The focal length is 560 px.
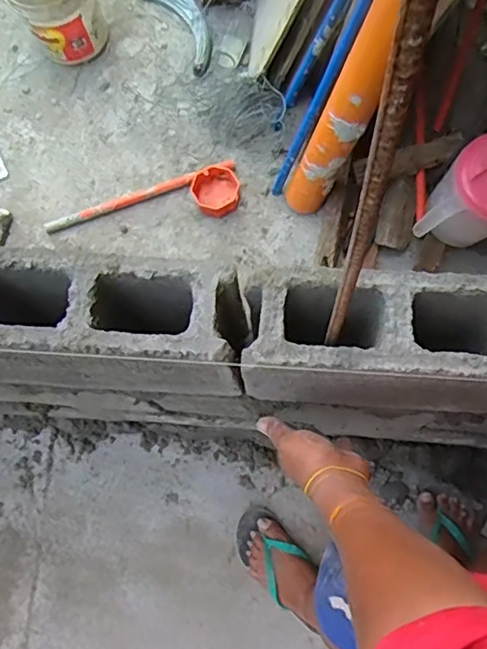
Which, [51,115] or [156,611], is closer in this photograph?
[156,611]

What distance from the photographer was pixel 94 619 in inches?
43.36

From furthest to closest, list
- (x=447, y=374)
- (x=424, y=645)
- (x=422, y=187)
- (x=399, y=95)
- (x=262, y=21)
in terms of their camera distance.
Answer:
(x=262, y=21) → (x=422, y=187) → (x=447, y=374) → (x=424, y=645) → (x=399, y=95)

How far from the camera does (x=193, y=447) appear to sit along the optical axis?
117.2 cm

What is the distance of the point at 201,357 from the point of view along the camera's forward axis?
499 mm

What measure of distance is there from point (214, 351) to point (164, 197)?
89.8cm

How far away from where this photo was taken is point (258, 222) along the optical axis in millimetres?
1313

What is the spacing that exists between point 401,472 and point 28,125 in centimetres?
120.6

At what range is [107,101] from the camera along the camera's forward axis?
1438 mm

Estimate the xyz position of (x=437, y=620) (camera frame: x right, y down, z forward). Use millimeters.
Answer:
(107, 163, 303)

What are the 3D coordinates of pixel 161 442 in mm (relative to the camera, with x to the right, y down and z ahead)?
(-170, 248, 1181)

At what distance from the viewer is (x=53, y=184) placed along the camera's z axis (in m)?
1.373

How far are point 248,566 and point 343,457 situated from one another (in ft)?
2.109

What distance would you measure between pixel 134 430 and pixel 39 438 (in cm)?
21.3

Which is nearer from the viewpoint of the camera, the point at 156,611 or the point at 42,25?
the point at 156,611

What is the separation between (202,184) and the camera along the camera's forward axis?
4.336 ft

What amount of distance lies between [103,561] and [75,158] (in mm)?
930

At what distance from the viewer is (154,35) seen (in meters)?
1.484

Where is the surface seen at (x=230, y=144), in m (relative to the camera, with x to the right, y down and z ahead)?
(-0.031, -0.434, 1.367)

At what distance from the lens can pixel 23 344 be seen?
1.672ft

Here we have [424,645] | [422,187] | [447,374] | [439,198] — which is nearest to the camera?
[424,645]

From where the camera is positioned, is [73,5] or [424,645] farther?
[73,5]

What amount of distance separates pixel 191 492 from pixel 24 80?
1.117 metres
